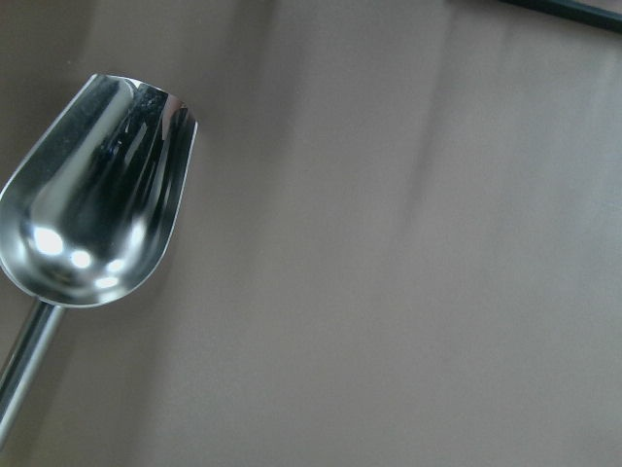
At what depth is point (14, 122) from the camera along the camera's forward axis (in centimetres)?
29.1

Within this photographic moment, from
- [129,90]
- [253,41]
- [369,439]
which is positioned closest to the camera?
[129,90]

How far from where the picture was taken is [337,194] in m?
0.319

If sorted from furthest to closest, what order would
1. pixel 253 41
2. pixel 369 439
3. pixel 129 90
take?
1. pixel 369 439
2. pixel 253 41
3. pixel 129 90

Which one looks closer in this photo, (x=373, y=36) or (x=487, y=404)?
(x=373, y=36)

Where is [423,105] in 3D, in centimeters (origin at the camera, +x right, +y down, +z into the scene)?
(7.9, -9.0, 32.1)

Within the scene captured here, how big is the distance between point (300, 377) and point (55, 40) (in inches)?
11.05

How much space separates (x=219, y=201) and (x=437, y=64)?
183 millimetres

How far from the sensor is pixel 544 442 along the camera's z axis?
35.3cm

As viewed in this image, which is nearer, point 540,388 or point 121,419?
point 121,419

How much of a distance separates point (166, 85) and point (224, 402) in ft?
0.733

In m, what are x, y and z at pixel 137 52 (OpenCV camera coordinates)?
(-0.115, -0.119, 0.296)

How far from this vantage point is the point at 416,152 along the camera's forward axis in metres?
0.324

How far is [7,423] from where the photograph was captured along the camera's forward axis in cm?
25.4

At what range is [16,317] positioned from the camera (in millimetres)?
300

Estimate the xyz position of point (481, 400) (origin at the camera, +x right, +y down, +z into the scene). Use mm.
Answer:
(130, 129, 344)

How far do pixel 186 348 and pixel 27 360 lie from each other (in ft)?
0.313

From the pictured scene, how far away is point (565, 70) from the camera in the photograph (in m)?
0.332

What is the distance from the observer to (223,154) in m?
0.308

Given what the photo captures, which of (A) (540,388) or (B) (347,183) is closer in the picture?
(B) (347,183)

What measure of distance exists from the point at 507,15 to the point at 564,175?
12.5 cm

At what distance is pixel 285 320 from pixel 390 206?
11.1 centimetres

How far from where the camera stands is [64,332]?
0.305m
